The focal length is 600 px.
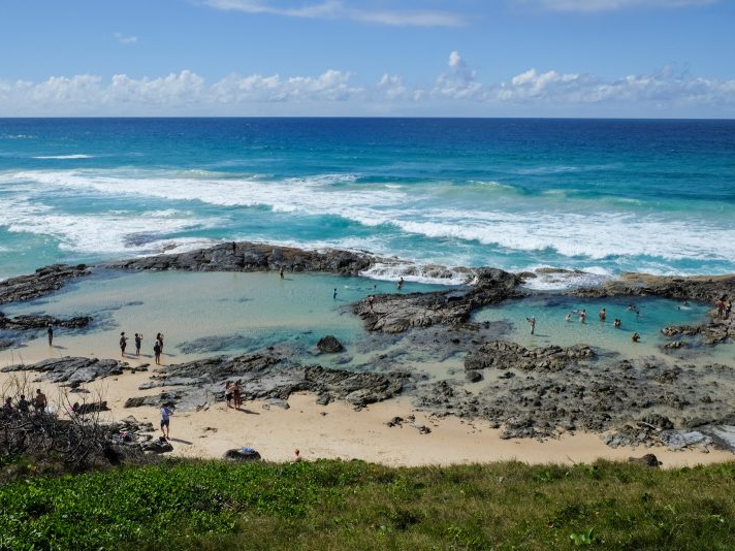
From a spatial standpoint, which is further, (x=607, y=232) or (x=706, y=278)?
(x=607, y=232)

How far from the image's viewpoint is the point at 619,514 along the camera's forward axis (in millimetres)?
10257

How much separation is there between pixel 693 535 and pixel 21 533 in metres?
10.3

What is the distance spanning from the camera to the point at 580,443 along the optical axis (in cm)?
1818

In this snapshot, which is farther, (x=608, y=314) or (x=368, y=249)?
(x=368, y=249)

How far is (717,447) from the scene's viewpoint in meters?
17.7

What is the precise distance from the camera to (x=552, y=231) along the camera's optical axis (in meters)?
42.9

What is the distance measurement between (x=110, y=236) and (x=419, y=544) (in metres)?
40.0

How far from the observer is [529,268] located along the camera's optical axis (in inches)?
1401

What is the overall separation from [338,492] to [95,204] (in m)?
50.2

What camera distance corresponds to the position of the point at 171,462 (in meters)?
14.7

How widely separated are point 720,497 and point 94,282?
31.9 meters

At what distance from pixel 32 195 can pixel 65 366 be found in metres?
43.9

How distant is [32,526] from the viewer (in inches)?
366

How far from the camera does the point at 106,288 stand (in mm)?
32882

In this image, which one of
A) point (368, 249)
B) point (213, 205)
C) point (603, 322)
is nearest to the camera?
point (603, 322)

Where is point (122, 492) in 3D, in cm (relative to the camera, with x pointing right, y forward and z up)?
(-455, 1114, -403)

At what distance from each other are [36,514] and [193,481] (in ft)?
9.23

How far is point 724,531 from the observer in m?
9.39

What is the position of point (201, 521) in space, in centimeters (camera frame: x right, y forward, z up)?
(-292, 1057, -433)

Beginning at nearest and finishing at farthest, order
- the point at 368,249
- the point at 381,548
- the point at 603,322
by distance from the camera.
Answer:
the point at 381,548
the point at 603,322
the point at 368,249

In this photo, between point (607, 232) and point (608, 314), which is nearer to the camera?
point (608, 314)

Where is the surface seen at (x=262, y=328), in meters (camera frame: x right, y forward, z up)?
(-4.77, 27.32, -2.42)
